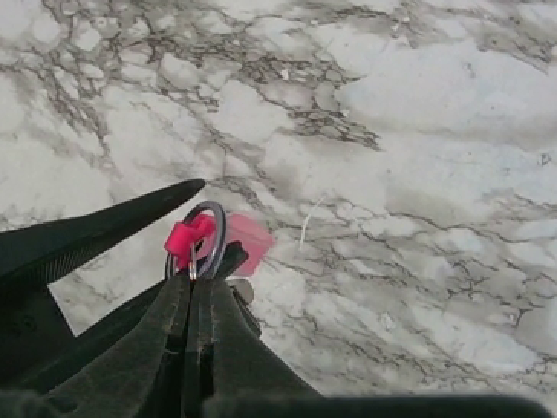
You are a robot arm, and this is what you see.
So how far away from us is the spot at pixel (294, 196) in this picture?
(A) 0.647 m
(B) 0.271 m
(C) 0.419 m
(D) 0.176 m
C

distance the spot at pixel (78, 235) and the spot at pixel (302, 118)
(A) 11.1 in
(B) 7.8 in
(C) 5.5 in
A

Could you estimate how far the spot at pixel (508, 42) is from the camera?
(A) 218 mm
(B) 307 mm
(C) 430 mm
C

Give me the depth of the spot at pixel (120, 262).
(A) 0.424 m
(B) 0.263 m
A

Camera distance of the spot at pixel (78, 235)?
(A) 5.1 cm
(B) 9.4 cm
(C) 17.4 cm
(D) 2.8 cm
C

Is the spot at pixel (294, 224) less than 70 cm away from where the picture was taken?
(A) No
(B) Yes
B

